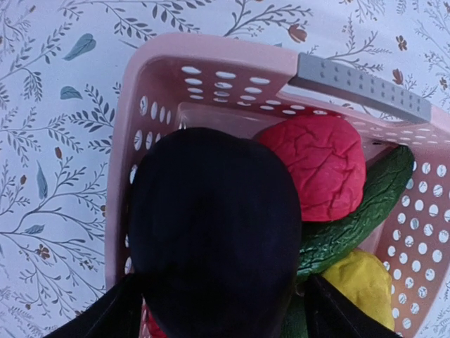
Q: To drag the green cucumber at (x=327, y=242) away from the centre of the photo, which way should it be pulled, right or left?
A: right
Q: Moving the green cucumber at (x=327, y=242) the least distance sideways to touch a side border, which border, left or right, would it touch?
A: right
